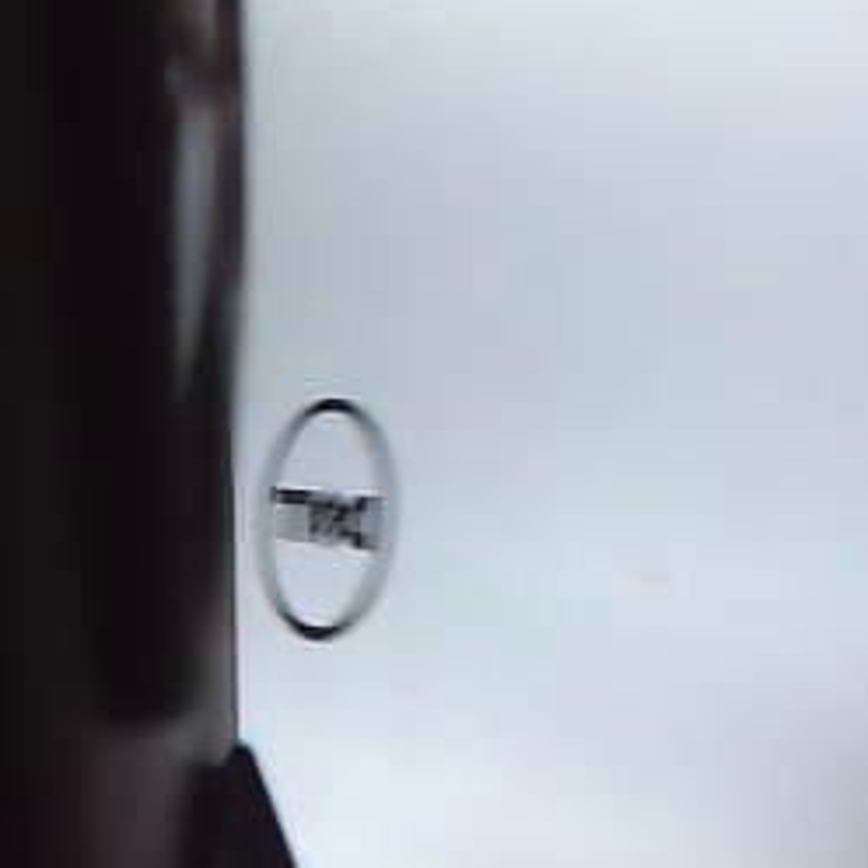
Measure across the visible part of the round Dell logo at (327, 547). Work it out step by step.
True size ≈ 3.9 cm
Endpoints: (327, 400), (327, 638)
Apparent size = 638 − 400 = 238 px
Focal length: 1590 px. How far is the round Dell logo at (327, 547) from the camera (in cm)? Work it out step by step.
Depth = focal length × true size ÷ apparent size = 1590 × 3.9 ÷ 238 = 26.1 cm
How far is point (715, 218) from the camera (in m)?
0.203
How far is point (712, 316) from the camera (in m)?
0.201
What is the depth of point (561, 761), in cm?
21.1
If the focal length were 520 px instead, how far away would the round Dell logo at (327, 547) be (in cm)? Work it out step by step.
Depth = focal length × true size ÷ apparent size = 520 × 3.9 ÷ 238 = 8.5 cm
